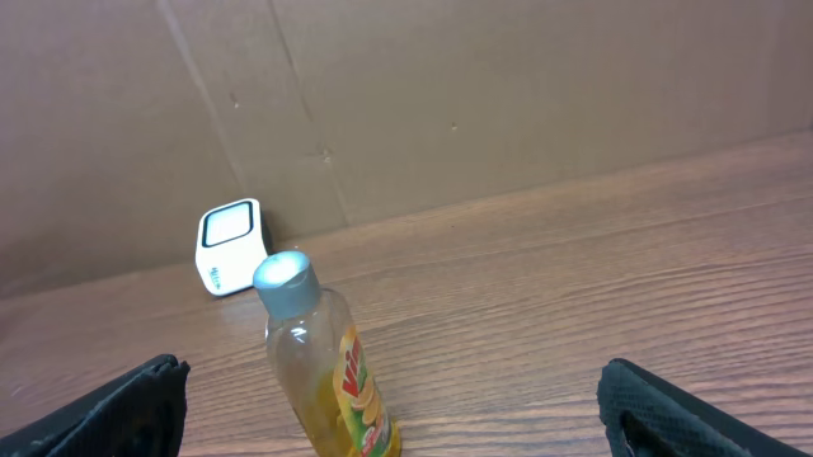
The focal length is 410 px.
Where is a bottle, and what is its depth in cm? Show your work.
Position in the image: (314, 351)
Edges: (279, 378), (360, 345)
Size in the image = √((360 - 279)² + (378 - 345)²) = 87 px
Actual size ≈ 4.8 cm
Depth = focal length · actual size / size in the image = 410 · 4.8 / 87 = 22.6 cm
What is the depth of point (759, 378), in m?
0.263
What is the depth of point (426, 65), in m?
0.544
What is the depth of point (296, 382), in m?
0.224
